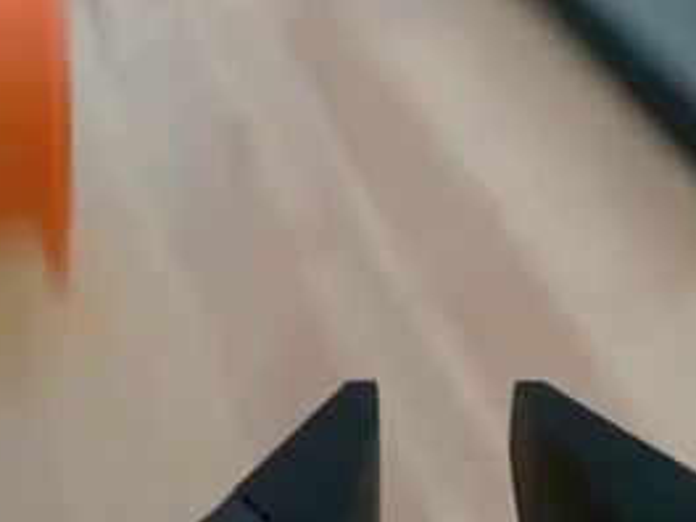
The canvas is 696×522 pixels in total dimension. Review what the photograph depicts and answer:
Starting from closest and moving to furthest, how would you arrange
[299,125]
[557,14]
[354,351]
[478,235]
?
1. [354,351]
2. [478,235]
3. [299,125]
4. [557,14]

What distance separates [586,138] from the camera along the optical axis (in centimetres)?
42.5

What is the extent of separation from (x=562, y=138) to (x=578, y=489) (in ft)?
1.197

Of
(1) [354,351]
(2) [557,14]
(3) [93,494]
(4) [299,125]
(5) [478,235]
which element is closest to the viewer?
(3) [93,494]

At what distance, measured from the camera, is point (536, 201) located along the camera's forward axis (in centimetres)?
40.1

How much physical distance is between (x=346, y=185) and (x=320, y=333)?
0.278 ft

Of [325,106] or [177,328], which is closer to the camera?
[177,328]

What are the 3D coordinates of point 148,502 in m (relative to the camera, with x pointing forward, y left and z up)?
(0.315, 0.073, -0.089)

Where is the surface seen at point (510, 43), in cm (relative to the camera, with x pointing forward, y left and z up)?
(47.1, -9.0, 12.0)

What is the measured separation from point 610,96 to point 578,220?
9.0 cm

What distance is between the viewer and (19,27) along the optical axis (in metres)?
0.150

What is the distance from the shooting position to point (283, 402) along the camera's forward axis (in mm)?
339

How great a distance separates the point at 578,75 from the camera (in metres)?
0.454

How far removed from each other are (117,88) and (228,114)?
0.213ft

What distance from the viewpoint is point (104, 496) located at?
31.7 centimetres

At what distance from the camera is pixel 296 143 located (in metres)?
0.429

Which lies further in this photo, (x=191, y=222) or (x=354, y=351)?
(x=191, y=222)

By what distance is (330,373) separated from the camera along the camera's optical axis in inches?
13.66

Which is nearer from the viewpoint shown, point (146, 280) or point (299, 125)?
point (146, 280)

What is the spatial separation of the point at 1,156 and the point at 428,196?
269 millimetres

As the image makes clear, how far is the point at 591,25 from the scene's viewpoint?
0.457 meters

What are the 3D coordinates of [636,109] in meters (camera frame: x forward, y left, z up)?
(0.436, -0.149, 0.078)

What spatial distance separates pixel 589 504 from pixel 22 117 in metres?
0.120
